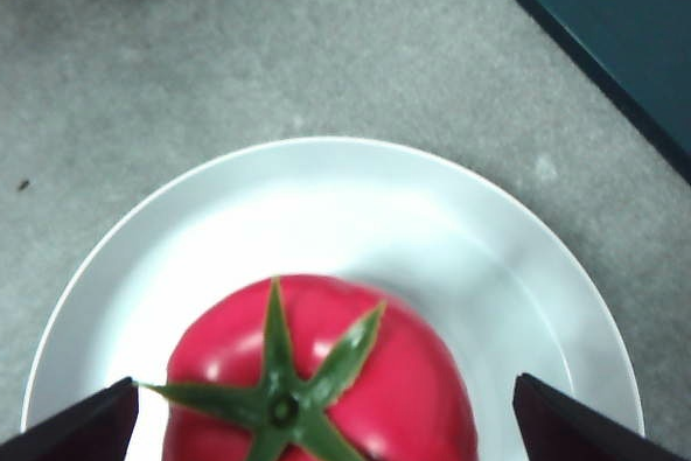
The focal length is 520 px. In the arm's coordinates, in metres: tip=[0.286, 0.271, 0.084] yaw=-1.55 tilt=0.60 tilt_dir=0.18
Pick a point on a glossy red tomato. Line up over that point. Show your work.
Glossy red tomato: pixel (404, 413)
Going straight down, the gripper lands at: (331, 392)
Gap right in the picture ~ 0.017 m
Gap up in the picture ~ -0.003 m
Picture right, in the arm's axes = (cos(yaw), sin(yaw)) = (cos(-1.55), sin(-1.55)) = (0.021, -1.000)
Picture up, in the arm's axes = (-sin(yaw), cos(yaw)) = (1.000, 0.021)
Move = gap right * picture right + gap up * picture up = 0.017 * (0.021, -1.000) + (-0.003) * (1.000, 0.021) = (-0.003, -0.017) m
Goal = tip + move = (0.286, 0.271) + (-0.003, -0.017) = (0.283, 0.254) m
Length of the move = sqrt((-0.003)**2 + (-0.017)**2) = 0.017 m
Lined up already (within 0.02 m)? 0.017 < 0.02, so yes
